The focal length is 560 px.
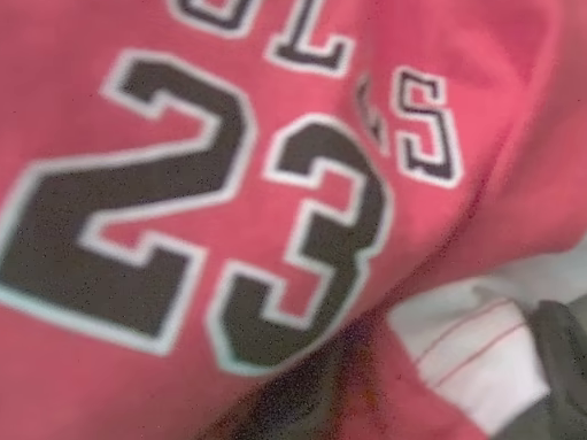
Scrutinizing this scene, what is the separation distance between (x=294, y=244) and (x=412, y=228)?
0.056 feet

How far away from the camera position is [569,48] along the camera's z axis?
8.3 centimetres

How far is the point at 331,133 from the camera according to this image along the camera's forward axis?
0.073m

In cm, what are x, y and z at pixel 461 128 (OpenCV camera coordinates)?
(2.6, -1.4, 8.5)

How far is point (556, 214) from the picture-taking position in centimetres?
8.4

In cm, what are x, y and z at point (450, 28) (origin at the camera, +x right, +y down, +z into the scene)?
(2.5, -3.1, 9.1)

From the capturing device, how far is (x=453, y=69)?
3.54 inches

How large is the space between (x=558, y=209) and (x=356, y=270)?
1.48 inches

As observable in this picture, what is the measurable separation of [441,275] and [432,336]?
1.1cm

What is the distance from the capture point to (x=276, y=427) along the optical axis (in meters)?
0.078

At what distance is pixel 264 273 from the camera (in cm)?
6.9

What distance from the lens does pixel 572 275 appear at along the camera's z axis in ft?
0.301

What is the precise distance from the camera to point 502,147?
83 mm

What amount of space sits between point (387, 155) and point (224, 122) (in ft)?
0.071

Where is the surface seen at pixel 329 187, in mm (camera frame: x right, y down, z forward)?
(5, -4, 71)

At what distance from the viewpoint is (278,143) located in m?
0.074

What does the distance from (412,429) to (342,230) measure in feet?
0.120
